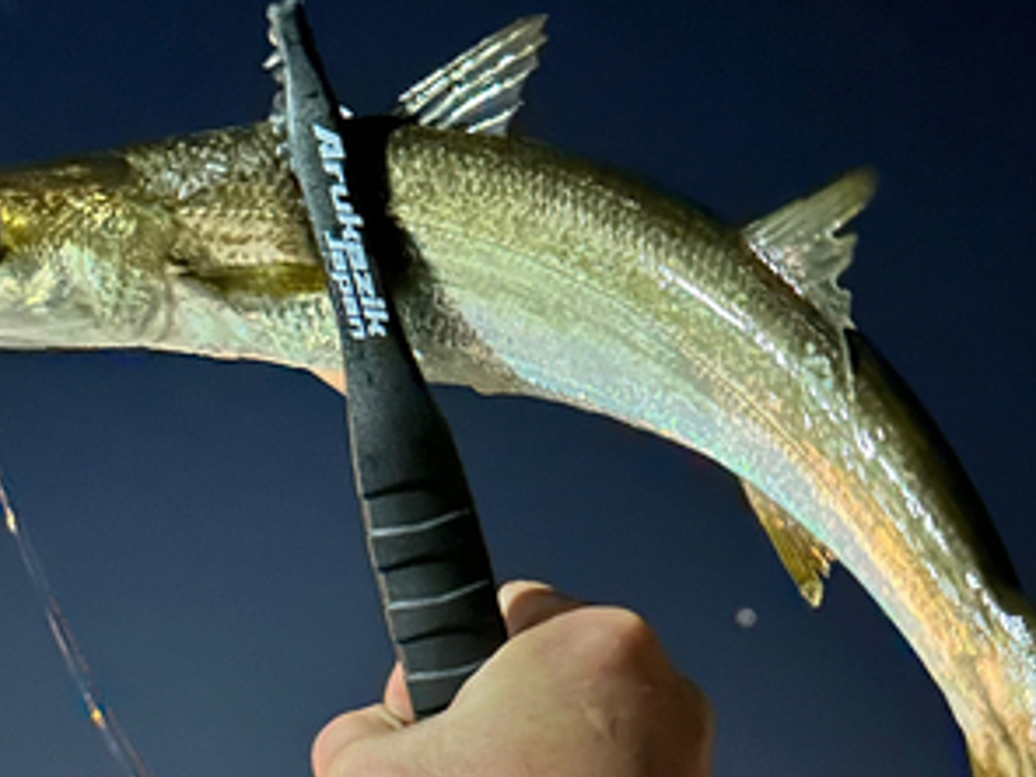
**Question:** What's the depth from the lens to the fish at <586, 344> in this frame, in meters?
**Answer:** ~0.404 m

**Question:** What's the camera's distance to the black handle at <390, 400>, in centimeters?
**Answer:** ~36.2 cm

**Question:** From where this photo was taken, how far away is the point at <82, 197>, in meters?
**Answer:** ~0.408 m

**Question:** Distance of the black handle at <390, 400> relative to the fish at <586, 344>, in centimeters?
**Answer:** ~5.9 cm

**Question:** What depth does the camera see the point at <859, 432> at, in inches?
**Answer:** ~15.8 in

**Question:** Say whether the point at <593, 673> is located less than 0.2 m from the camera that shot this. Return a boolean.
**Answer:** False

